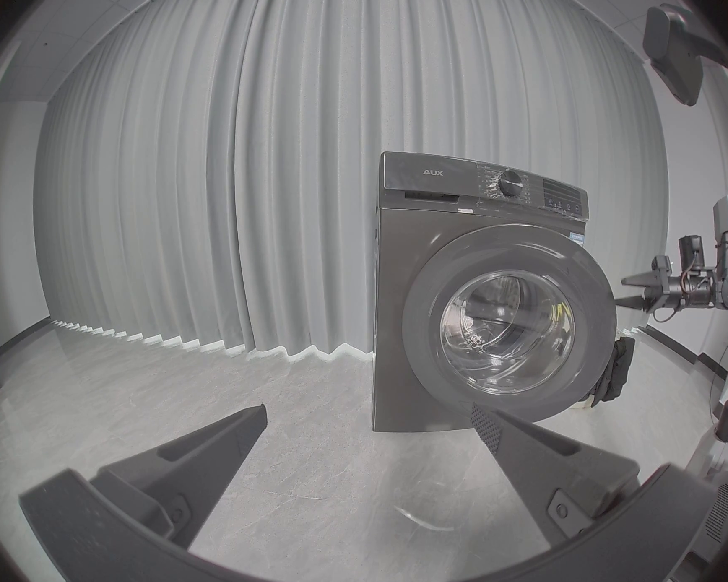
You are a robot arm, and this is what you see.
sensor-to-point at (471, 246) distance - 44.4 centimetres
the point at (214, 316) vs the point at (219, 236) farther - The point at (214, 316)
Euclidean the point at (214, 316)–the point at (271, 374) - 49.5 centimetres
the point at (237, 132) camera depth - 78.4 centimetres
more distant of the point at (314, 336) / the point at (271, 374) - The point at (314, 336)
